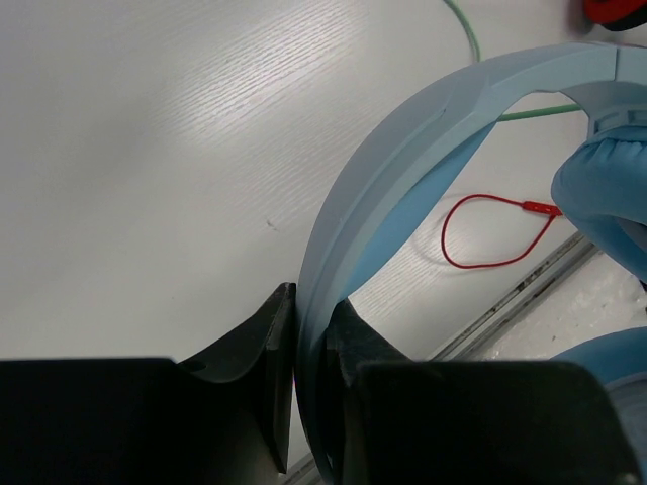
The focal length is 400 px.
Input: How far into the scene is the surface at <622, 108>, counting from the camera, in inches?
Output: Roughly 4.5 in.
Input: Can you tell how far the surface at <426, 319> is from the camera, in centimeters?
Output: Roughly 37.3 cm.
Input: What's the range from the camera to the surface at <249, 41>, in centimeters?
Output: Its depth is about 31.7 cm.
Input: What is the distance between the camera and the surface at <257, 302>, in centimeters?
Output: The surface at <257, 302> sits about 33.4 cm away.
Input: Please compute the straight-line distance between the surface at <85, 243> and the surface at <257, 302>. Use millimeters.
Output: My estimate is 139 mm.
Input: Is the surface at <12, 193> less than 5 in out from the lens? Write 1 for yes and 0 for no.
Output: 0
